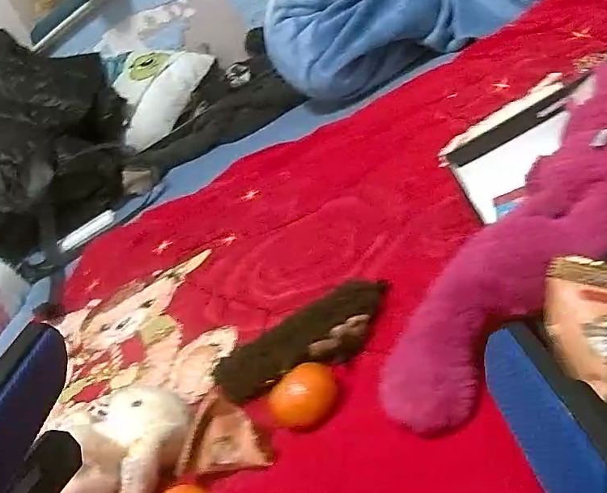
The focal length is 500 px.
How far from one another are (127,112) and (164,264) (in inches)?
27.44

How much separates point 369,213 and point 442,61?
15.91 inches

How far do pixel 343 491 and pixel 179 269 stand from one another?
0.38 metres

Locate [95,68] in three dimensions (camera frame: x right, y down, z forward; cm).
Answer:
(-56.2, -47.2, 120.4)

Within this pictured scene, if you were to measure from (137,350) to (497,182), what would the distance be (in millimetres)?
351

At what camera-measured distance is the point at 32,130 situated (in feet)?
3.21

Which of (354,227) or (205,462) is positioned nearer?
(205,462)

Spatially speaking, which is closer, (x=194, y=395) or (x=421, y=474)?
(x=421, y=474)

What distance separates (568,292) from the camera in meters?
0.17

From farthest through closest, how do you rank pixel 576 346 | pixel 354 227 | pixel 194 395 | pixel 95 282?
pixel 95 282 > pixel 354 227 > pixel 194 395 > pixel 576 346

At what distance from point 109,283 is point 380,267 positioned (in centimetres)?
40.8

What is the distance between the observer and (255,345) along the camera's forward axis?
31.5 cm

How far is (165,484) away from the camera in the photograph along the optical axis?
0.28m

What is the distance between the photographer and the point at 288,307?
39.1 centimetres

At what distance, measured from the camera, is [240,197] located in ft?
2.09

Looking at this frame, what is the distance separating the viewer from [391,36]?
2.341 ft

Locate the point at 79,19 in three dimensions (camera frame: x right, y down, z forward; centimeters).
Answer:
(-65.7, -65.1, 124.6)

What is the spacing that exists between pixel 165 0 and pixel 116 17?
0.16 meters

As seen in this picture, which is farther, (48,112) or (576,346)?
(48,112)

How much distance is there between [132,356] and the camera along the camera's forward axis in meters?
0.45

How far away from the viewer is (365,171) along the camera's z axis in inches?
20.26

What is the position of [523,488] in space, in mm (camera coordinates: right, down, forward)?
(91, 103, 176)

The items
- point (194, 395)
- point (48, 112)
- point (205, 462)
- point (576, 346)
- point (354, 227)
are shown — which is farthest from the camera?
point (48, 112)
